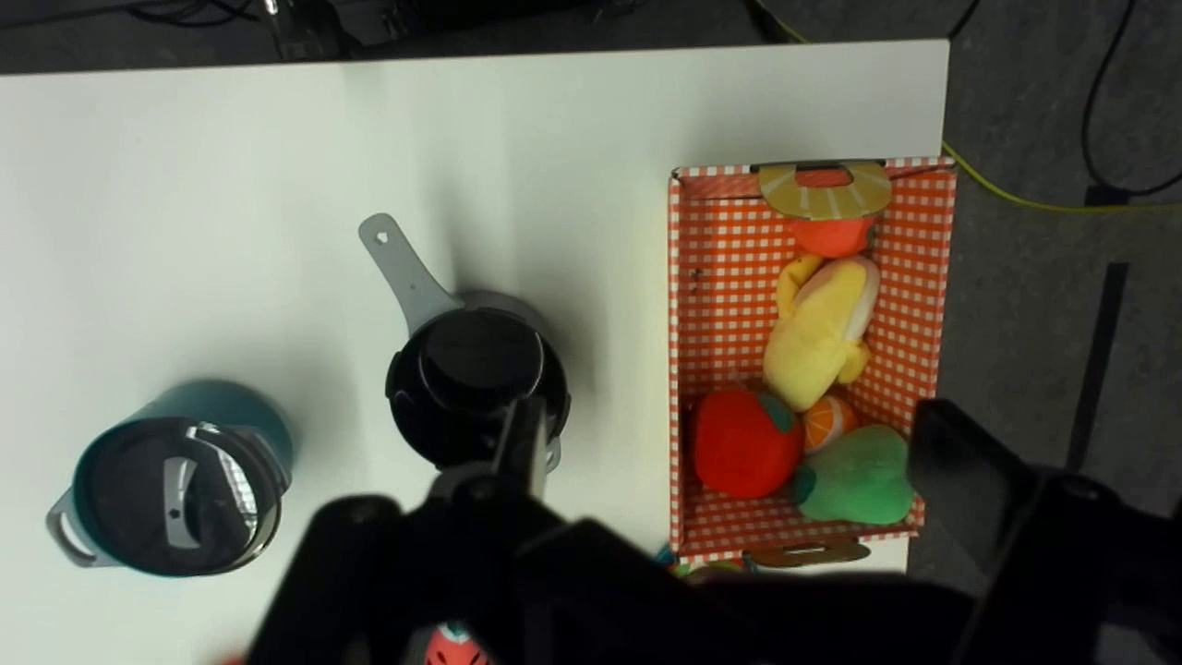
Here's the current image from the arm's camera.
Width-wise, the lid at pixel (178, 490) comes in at 5 inches.
